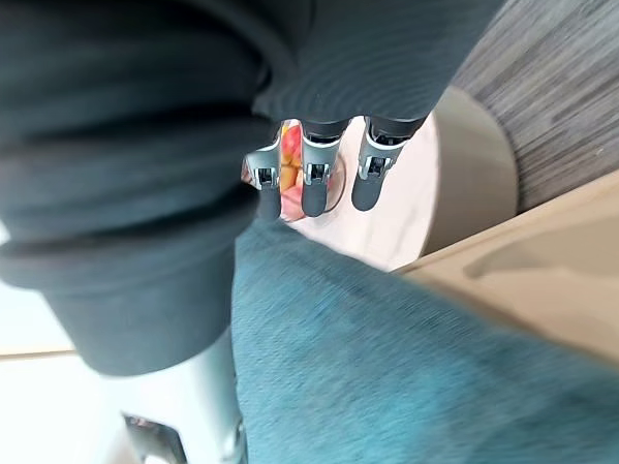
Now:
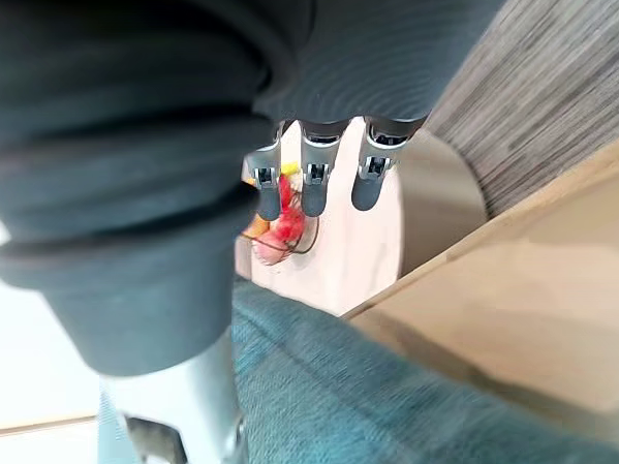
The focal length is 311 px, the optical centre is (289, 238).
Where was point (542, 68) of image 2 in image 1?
[599, 38]
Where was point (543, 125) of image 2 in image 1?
[591, 99]
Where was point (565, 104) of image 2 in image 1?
[618, 80]
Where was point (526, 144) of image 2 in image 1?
[570, 117]
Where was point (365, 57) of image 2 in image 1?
on the gripper
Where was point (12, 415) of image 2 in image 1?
[39, 342]
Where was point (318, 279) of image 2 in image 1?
[340, 238]
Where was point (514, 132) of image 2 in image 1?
[560, 104]
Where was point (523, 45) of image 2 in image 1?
[583, 11]
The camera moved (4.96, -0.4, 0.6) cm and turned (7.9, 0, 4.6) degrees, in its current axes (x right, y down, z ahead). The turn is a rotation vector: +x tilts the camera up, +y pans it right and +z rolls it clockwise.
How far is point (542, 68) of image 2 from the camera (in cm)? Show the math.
In image 1: (599, 38)
Lens distortion: too large to triangulate
Depth by eye ≈ 54.1 cm
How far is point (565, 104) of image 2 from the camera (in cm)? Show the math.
In image 1: (618, 80)
Lens distortion: too large to triangulate
Depth by eye ≈ 51.0 cm
